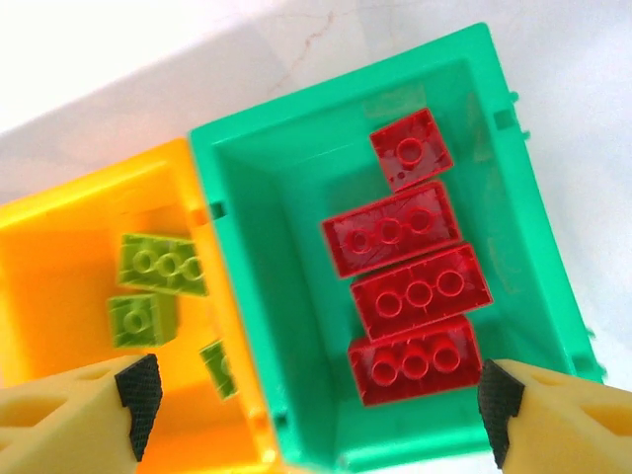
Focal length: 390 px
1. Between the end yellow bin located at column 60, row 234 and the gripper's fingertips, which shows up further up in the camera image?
The end yellow bin located at column 60, row 234
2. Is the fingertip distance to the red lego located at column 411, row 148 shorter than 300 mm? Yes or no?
Yes
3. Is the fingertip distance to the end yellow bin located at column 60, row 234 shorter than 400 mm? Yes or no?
Yes
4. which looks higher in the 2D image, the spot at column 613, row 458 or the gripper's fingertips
The gripper's fingertips
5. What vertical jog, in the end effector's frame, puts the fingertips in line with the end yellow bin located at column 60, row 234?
Down by 20 mm
